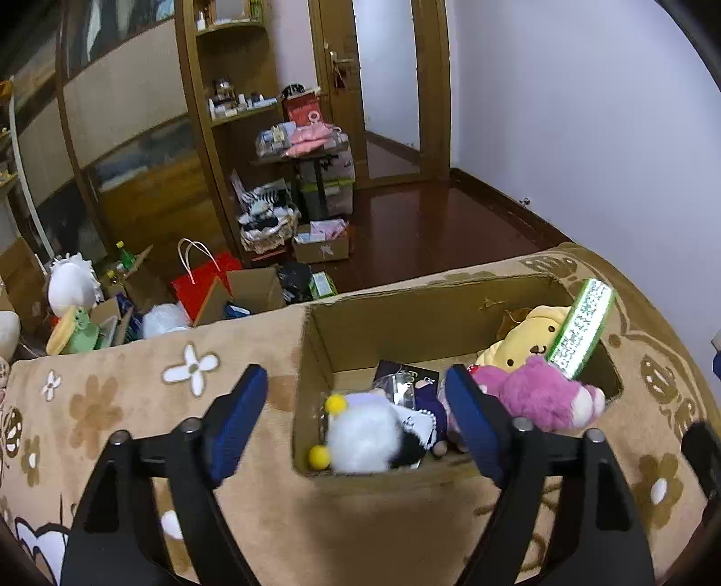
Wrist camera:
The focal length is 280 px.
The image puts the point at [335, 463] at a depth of 146 mm.
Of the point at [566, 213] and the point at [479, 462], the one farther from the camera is the point at [566, 213].
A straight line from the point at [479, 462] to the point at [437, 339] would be 208 mm long.
